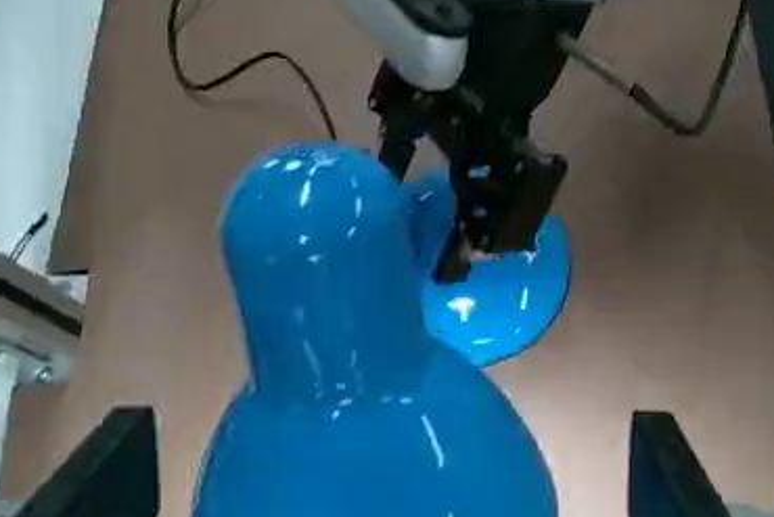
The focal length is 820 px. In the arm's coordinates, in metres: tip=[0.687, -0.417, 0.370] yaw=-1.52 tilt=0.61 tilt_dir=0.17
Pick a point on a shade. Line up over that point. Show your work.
Shade: at (377, 486)
Where the gripper would land: (437, 467)
Gap right in the picture: about -0.015 m
Gap up in the picture: about -0.005 m
Picture right, in the arm's axes = (cos(yaw), sin(yaw)) = (cos(-1.52), sin(-1.52)) = (0.051, -0.999)
Picture up, in the arm's axes = (-sin(yaw), cos(yaw)) = (0.999, 0.051)
Move = gap right * picture right + gap up * picture up = -0.015 * (0.051, -0.999) + (-0.005) * (0.999, 0.051) = (-0.006, 0.015) m
Goal = tip + move = (0.687, -0.417) + (-0.006, 0.015) = (0.681, -0.402) m
Distance to move = sqrt((-0.006)^2 + 0.015^2) = 0.016 m
Lined up already (within 0.02 m)? 0.016 < 0.02, so yes
